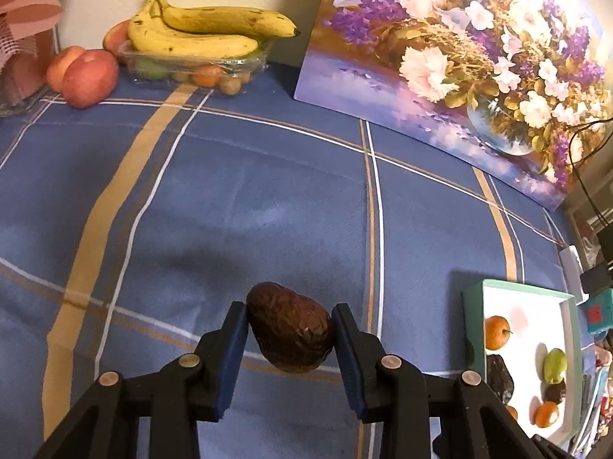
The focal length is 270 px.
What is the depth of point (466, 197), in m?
0.293
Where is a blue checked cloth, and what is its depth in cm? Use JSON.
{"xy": [201, 209], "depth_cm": 20.9}
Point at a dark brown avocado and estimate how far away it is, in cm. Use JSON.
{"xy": [289, 334], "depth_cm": 9.7}
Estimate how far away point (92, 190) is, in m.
0.193
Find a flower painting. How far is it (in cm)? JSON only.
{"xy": [460, 48], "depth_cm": 22.1}
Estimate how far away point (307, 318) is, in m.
0.101
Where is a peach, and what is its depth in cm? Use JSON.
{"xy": [88, 77], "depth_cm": 20.9}
